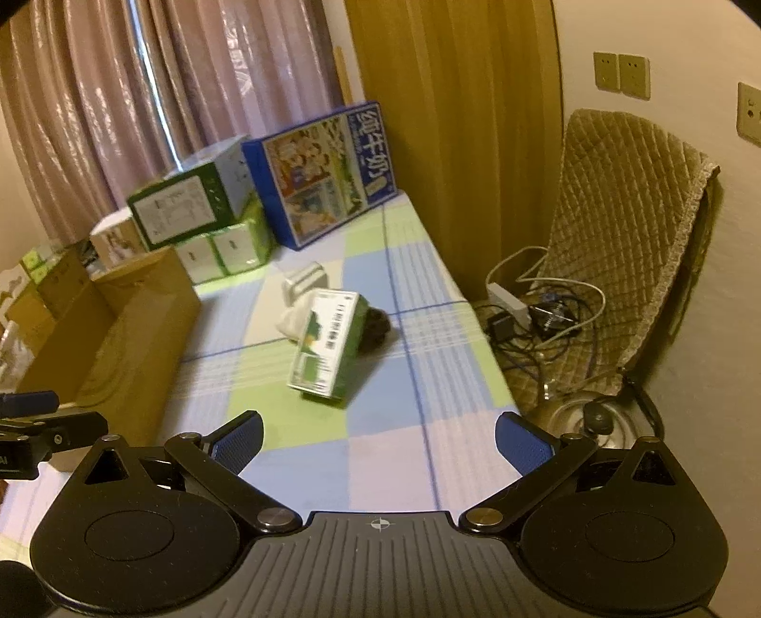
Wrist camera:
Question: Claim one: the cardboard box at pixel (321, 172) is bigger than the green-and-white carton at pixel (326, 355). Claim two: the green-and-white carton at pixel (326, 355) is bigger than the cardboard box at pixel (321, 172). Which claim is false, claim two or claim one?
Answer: claim two

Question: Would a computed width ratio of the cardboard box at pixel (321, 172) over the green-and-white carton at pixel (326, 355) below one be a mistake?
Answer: yes

